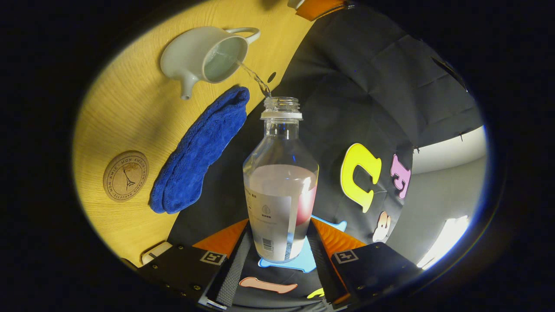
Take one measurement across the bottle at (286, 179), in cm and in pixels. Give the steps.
Actual size ≈ 5.0 cm
Edge pixels: (243, 179), (317, 179)
Size in pixels = 317 - 243 = 74 px
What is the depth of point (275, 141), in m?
0.091
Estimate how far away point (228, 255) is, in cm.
6.8
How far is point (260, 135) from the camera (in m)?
0.538
